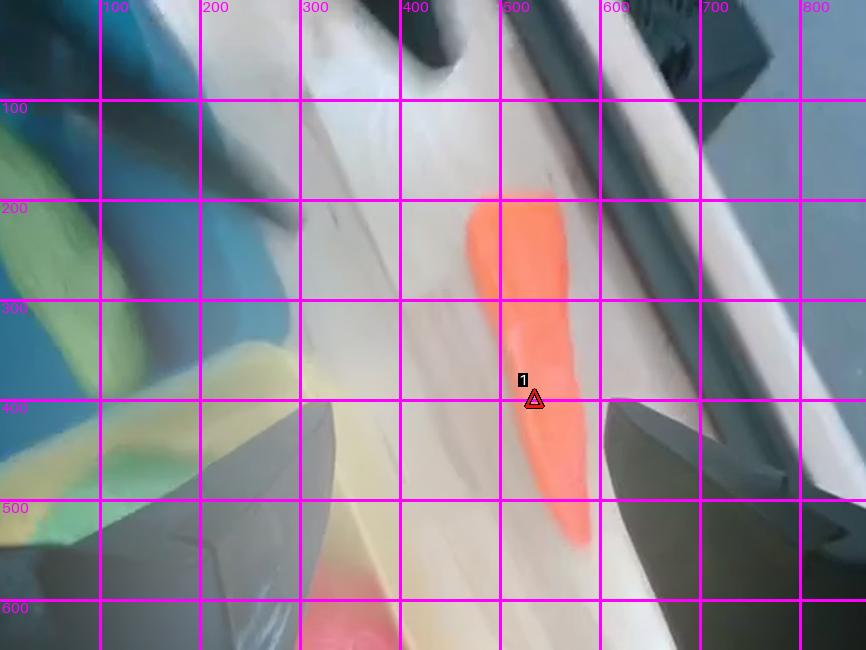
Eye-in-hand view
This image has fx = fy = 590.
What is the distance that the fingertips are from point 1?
12.4 cm
